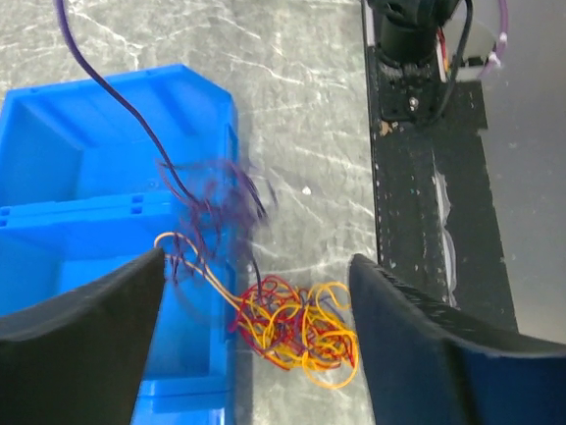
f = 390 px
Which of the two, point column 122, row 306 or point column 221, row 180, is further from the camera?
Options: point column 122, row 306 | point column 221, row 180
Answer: point column 221, row 180
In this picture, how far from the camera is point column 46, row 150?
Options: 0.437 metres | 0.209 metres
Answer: 0.437 metres
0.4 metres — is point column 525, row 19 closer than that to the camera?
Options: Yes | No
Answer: No
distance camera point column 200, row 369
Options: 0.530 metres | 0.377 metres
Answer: 0.377 metres
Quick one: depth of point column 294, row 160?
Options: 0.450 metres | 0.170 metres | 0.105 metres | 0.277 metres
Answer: 0.450 metres
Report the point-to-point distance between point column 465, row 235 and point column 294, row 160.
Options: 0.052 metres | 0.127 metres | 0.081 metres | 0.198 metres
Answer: 0.198 metres
